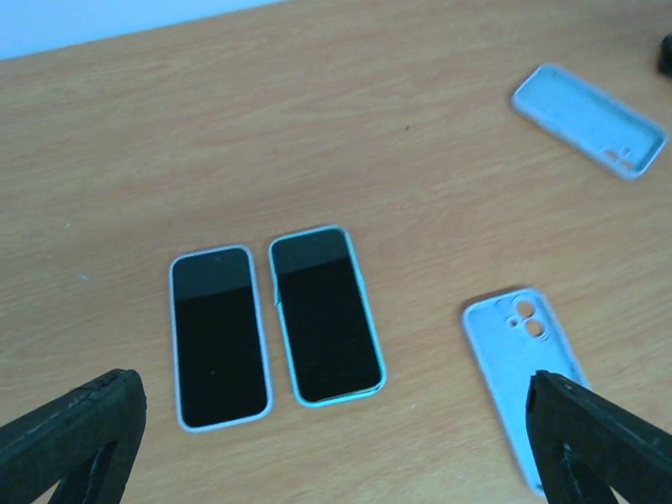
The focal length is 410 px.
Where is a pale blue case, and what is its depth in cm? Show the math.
Pixel: (372, 391)
Edge pixels: (280, 325), (368, 305)
Apparent size = √((368 - 280)² + (325 - 305)²) = 90 px
True size ≈ 7.7 cm
Distance = focal length · true size / apparent size = 410 · 7.7 / 90 = 35.1 cm
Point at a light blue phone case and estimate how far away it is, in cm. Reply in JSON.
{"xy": [509, 356], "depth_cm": 34.7}
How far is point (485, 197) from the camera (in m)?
0.406
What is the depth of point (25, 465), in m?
0.060
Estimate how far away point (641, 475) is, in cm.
6.0
